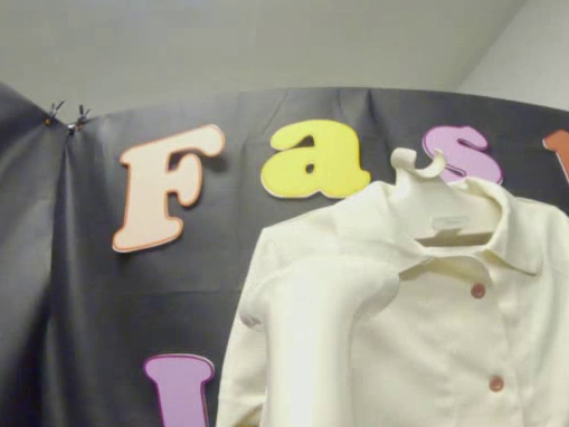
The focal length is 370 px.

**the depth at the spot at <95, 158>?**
Roughly 880 mm.

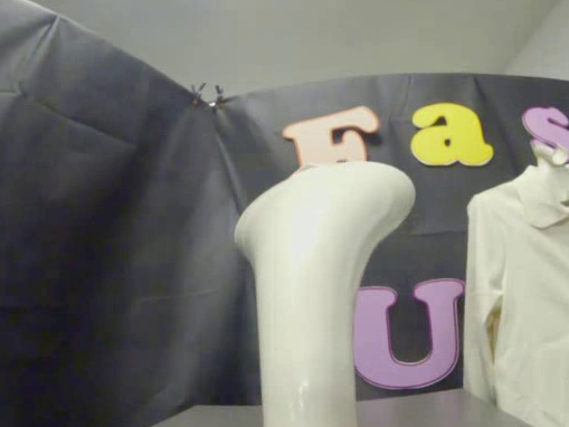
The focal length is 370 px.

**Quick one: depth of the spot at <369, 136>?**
Its depth is about 1002 mm.

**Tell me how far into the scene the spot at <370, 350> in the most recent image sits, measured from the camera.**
I'd estimate 820 mm.

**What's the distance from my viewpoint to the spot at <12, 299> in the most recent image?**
Estimated at 436 mm.

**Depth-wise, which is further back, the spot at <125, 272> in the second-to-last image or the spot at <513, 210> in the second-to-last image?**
It's the spot at <125, 272> in the second-to-last image.

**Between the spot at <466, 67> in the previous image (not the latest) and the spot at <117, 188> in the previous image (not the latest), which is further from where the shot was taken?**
It would be the spot at <466, 67> in the previous image (not the latest).

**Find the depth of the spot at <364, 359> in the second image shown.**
That's 819 mm.

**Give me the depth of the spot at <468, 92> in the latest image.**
Its depth is about 1014 mm.

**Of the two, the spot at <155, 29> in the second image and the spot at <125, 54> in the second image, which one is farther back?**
My answer is the spot at <155, 29> in the second image.

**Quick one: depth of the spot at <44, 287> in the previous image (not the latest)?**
Roughly 635 mm from the viewpoint.

